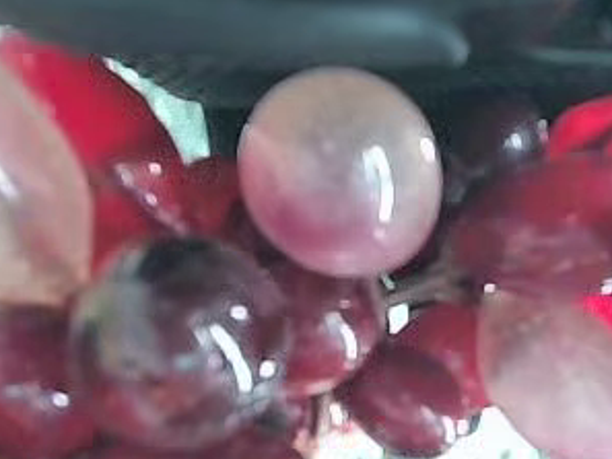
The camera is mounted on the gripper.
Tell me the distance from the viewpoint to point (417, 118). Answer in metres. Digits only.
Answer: 0.076
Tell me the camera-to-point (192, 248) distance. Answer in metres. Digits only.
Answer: 0.073
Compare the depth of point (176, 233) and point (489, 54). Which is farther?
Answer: point (176, 233)
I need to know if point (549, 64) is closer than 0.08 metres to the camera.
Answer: Yes.
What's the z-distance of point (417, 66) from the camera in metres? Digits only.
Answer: 0.064
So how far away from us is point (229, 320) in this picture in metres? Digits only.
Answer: 0.069
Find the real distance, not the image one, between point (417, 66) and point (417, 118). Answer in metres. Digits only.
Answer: 0.012
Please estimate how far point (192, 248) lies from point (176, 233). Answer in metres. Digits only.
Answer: 0.011
